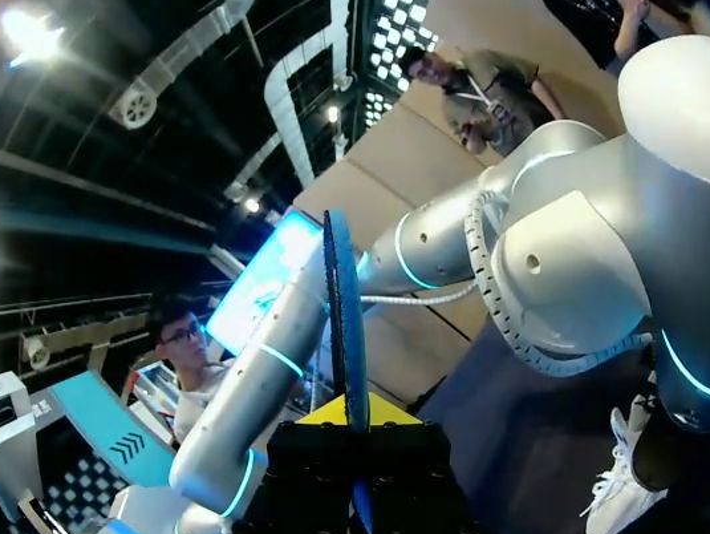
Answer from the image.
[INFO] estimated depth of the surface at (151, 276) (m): 5.36
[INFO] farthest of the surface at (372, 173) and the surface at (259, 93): surface at (259, 93)
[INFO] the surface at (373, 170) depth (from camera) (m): 2.24
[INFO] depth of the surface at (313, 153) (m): 6.65
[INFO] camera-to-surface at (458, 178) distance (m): 2.29
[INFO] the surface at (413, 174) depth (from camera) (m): 2.26
